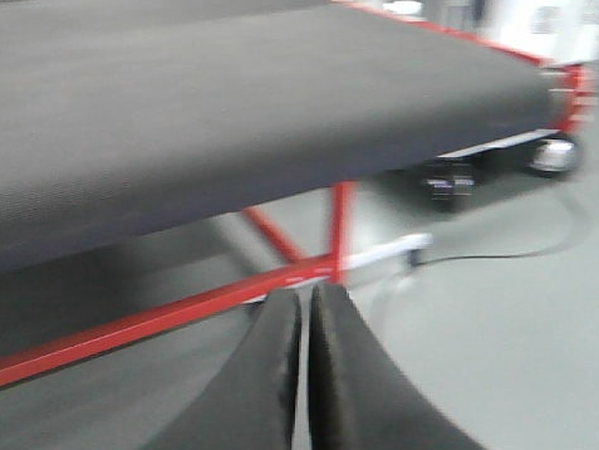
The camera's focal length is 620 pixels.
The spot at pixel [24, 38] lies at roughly 41.8 inches from the camera.
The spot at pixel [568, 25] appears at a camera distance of 78.1 inches.
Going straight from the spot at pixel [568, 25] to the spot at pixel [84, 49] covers 63.8 inches.
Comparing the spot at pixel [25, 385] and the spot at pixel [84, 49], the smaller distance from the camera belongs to the spot at pixel [84, 49].
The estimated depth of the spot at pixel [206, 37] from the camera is 41.5 inches.
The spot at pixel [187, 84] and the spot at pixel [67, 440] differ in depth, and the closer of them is the spot at pixel [187, 84].
